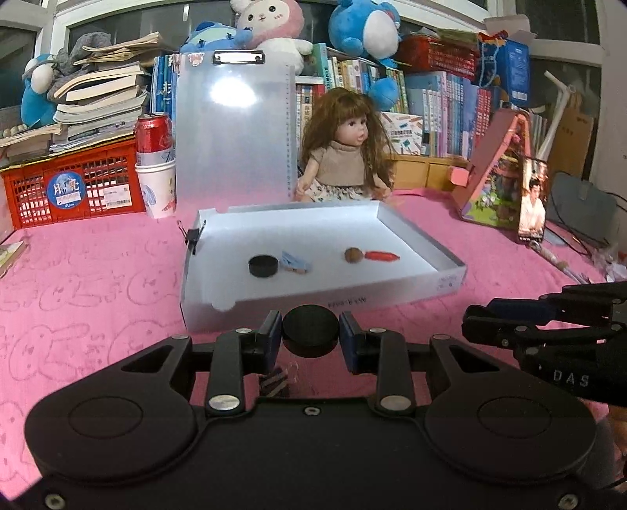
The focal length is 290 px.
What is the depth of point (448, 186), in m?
0.683
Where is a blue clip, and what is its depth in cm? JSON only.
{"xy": [294, 262], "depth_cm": 33.7}
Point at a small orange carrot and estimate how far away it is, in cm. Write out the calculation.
Position in the image: (382, 256)
Edge pixels: (365, 254), (400, 258)
Size in the image = √((400 - 365)² + (258 - 254)²) = 35 px
Physical size ≈ 4.7 cm
Distance = focal length · physical size / size in the image = 290 · 4.7 / 35 = 38.9 cm
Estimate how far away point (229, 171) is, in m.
0.497
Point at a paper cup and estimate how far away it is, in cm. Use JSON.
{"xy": [156, 170], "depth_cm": 42.6}
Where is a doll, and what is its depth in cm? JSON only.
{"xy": [345, 157], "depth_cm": 52.8}
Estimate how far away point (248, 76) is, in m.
0.470
